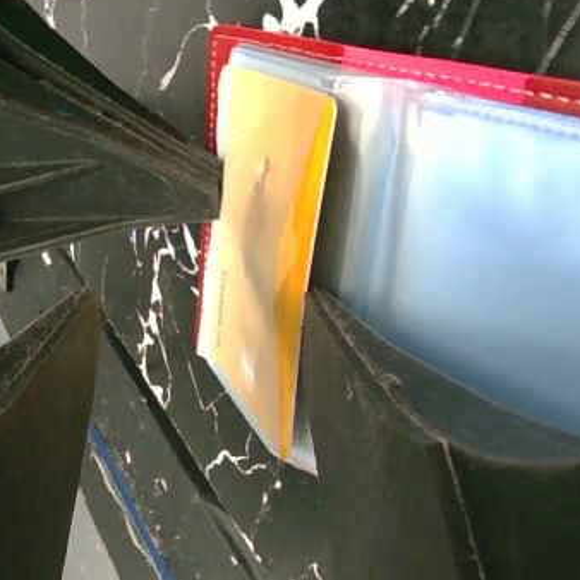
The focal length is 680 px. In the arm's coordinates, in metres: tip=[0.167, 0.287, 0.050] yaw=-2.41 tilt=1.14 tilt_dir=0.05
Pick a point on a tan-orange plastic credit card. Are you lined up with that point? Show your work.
Tan-orange plastic credit card: pixel (275, 124)
Going straight down, the gripper lands at: (276, 288)
Error right in the image: about -0.005 m
Error up in the image: about 0.038 m
Image right, in the arm's axes = (cos(yaw), sin(yaw)) = (cos(-2.41), sin(-2.41)) = (-0.744, -0.668)
Image up, in the arm's axes = (-sin(yaw), cos(yaw)) = (0.668, -0.744)
Move = error right * image right + error up * image up = -0.005 * (-0.744, -0.668) + 0.038 * (0.668, -0.744) = (0.029, -0.025) m
Goal = tip + move = (0.167, 0.287) + (0.029, -0.025) = (0.196, 0.262) m
Distance to move = sqrt(0.029^2 + (-0.025)^2) = 0.038 m
Lined up (within 0.02 m)? 0.038 >= 0.02, so no
